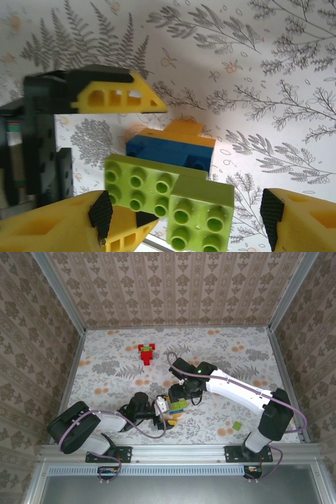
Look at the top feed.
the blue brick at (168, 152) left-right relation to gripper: left
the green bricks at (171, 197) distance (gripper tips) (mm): 19
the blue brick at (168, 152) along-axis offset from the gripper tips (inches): 2.4
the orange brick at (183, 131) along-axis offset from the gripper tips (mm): 107
